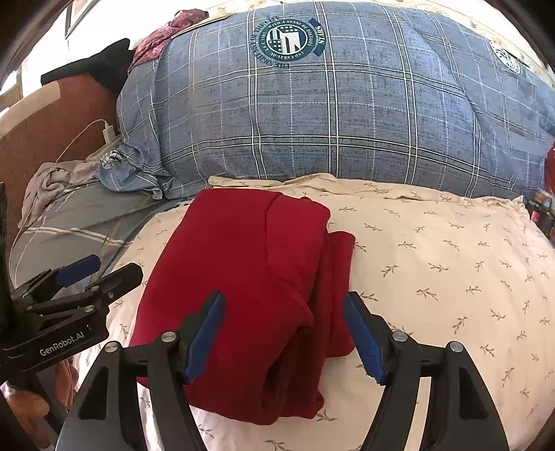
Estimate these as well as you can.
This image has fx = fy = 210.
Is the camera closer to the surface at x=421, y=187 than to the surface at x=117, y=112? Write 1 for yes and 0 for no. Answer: 1
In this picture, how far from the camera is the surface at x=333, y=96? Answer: Around 32.2 cm.
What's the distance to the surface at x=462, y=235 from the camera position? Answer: Close to 22.5 cm.
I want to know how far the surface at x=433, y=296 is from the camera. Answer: Maybe 17.3 cm.
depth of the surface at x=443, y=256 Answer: Its depth is about 20.7 cm.
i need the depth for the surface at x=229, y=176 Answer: I'd estimate 42.7 cm.
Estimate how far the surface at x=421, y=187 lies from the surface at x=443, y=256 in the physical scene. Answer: Best guess: 19.1 cm.
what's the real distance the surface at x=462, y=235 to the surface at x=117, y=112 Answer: Around 83.3 cm, point to point.
